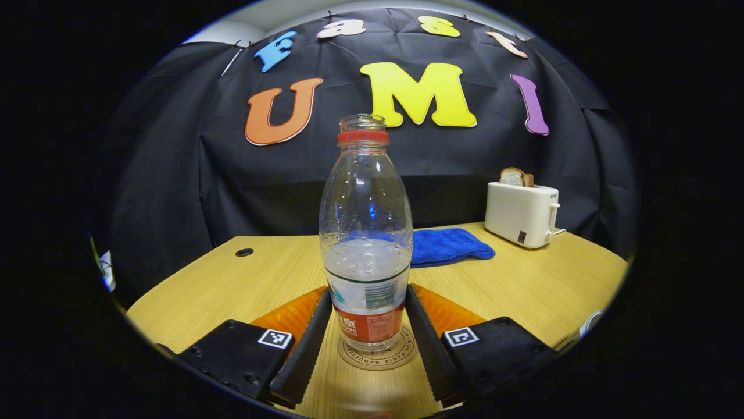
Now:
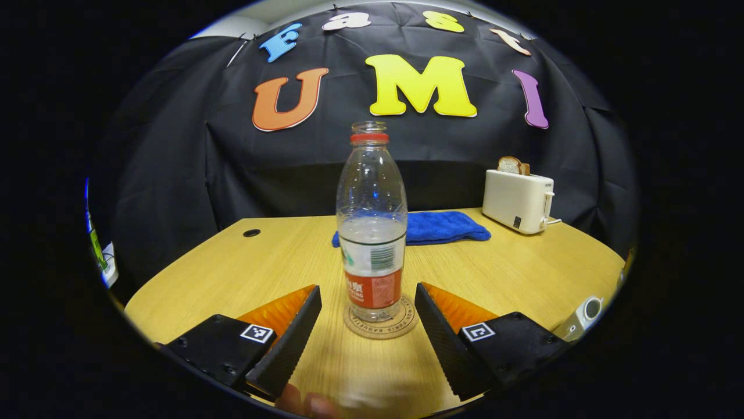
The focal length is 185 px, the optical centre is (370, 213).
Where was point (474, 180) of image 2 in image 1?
[475, 195]
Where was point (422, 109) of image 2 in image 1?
[419, 120]
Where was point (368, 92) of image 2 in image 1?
[364, 103]
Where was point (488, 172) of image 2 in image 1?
[490, 185]
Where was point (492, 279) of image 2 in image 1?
[497, 302]
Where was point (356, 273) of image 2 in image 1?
[347, 310]
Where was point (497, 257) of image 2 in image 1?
[502, 276]
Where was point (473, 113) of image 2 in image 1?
[472, 122]
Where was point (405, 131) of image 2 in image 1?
[402, 145]
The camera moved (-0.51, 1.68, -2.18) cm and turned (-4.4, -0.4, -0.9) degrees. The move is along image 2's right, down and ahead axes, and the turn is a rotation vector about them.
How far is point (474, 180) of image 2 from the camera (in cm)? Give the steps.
Match in image 1: (475, 195)
Lens distortion: too large to triangulate
Depth by eye ≈ 48.6 cm
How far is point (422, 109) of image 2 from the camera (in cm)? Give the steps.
Match in image 1: (419, 120)
Lens distortion: too large to triangulate
Depth by eye ≈ 42.7 cm
